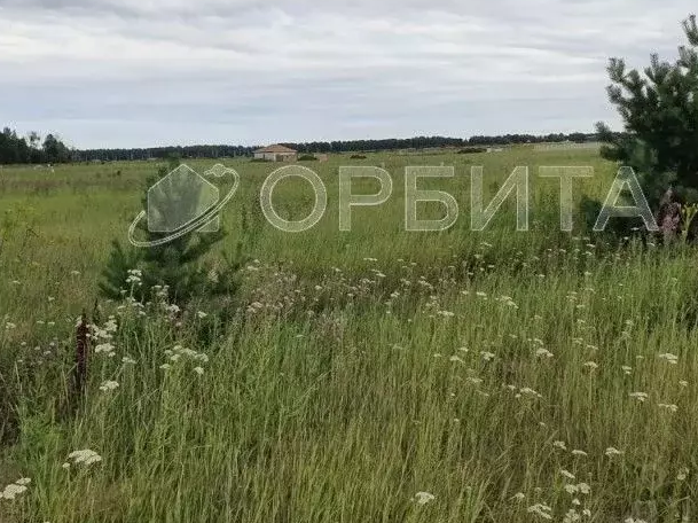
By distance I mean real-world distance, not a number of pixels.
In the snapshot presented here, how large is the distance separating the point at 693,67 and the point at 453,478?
910cm

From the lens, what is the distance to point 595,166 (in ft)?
77.8

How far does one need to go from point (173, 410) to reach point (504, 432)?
6.10 ft

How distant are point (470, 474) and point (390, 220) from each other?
10457 millimetres

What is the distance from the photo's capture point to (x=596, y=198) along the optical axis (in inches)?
485

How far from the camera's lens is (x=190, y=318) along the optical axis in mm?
6145

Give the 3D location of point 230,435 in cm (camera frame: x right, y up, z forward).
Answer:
(-59, -86, 407)

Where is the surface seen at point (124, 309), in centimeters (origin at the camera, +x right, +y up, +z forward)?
(-163, -34, 590)

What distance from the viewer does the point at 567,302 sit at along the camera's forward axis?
7068mm

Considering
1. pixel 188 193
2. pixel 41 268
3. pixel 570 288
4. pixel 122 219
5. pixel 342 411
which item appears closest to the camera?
pixel 342 411

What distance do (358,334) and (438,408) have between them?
5.92ft

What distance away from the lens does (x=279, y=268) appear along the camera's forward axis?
357 inches

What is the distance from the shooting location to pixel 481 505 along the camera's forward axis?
143 inches

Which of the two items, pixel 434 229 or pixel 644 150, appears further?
pixel 434 229

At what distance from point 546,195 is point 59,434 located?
37.4 ft

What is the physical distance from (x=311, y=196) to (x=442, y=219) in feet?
27.0

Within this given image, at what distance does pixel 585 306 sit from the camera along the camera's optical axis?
6.63m

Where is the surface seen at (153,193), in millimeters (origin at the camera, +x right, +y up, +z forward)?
(-1577, 557, 6459)

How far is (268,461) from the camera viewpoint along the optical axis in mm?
4061

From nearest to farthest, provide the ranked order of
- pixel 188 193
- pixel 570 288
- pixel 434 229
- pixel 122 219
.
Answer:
pixel 188 193 → pixel 570 288 → pixel 434 229 → pixel 122 219

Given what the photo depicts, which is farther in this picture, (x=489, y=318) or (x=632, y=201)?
(x=632, y=201)

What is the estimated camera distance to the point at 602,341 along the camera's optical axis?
19.9ft

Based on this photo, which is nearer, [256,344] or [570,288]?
[256,344]
